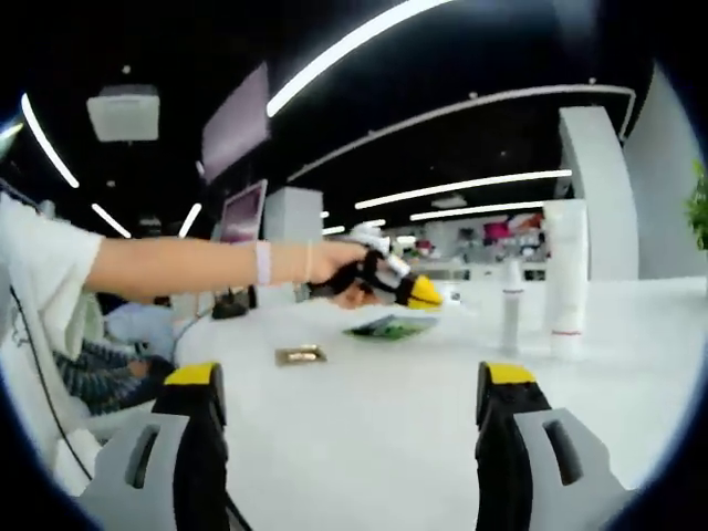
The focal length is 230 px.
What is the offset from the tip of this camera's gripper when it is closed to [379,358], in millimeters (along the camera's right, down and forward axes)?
(25, 66, 157)

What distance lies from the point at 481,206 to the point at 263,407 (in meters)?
5.51

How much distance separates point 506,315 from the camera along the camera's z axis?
0.24 m

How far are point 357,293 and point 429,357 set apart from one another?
0.13m

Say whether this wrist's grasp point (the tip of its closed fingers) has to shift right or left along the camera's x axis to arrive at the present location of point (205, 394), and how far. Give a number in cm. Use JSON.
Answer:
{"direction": "left", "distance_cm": 6.9}

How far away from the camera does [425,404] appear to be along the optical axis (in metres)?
0.17

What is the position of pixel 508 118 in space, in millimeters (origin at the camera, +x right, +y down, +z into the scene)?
(2104, -1967, 2172)

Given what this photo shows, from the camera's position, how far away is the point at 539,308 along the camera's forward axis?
41.0cm

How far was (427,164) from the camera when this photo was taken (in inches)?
153.51

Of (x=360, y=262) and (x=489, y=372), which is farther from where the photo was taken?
(x=360, y=262)

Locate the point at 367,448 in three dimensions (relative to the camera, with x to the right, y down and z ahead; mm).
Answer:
(11, 126, 124)

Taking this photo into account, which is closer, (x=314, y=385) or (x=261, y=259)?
(x=314, y=385)

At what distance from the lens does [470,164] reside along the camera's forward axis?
366.4 centimetres

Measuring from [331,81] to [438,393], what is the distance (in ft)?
9.43

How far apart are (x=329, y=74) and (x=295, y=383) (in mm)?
2777

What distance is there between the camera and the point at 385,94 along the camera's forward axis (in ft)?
7.36

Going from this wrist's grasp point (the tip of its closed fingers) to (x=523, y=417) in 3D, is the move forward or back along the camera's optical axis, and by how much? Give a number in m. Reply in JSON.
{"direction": "back", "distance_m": 0.079}

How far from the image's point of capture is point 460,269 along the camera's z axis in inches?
99.21

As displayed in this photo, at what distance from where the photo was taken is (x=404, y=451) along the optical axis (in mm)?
117

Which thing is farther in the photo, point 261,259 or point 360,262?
point 360,262

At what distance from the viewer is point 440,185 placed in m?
4.48

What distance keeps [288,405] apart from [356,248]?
0.22 metres

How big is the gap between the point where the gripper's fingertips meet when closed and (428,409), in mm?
93

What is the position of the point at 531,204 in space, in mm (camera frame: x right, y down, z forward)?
(3957, -1344, 3935)

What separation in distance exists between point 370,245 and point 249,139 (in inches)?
26.13

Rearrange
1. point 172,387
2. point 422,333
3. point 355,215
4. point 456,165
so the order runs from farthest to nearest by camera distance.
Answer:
point 355,215 → point 456,165 → point 422,333 → point 172,387

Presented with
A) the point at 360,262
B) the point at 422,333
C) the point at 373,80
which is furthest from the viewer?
the point at 373,80
